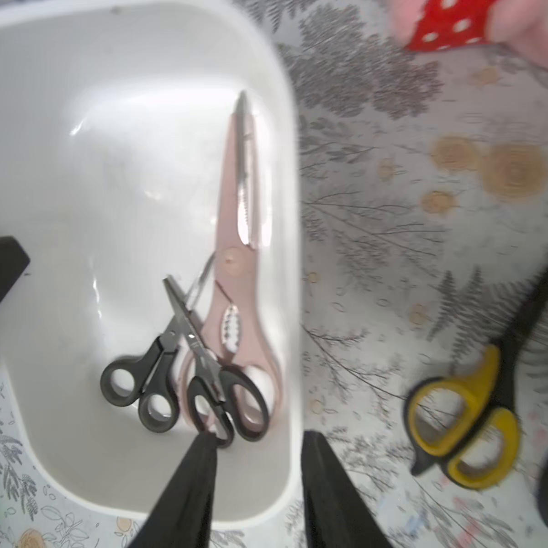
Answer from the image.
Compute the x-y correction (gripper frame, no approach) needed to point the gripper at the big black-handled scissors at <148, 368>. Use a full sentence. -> The in-plane displacement from the gripper axis to the big black-handled scissors at <148, 368> amounts to 80 millimeters left and 67 millimeters down.
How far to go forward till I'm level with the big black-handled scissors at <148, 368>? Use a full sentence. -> Measured along the approach axis, the fingertips are short of the big black-handled scissors at <148, 368> by 106 millimeters.
